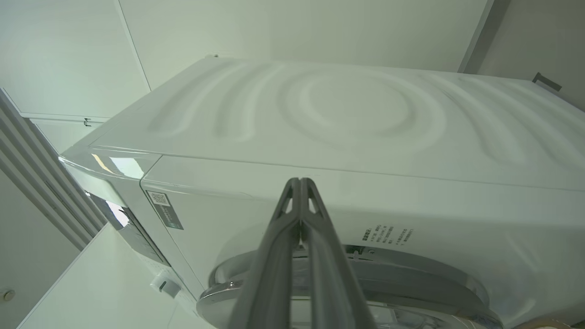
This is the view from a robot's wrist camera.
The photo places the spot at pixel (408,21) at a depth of 621 mm.
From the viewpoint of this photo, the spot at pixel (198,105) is 332 mm away.
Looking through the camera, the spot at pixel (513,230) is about 210 mm away.
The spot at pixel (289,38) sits 677 mm from the camera.
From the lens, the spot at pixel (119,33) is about 704 mm away.
